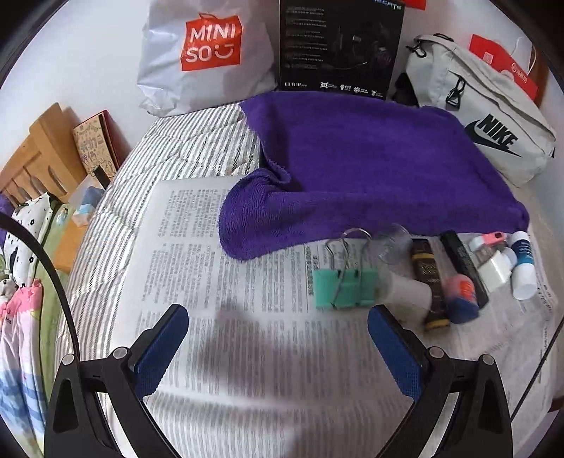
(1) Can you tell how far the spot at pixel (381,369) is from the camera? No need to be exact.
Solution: Roughly 0.11 m
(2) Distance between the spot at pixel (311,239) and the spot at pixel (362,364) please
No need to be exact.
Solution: Roughly 0.10 m
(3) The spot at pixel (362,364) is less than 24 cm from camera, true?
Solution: Yes
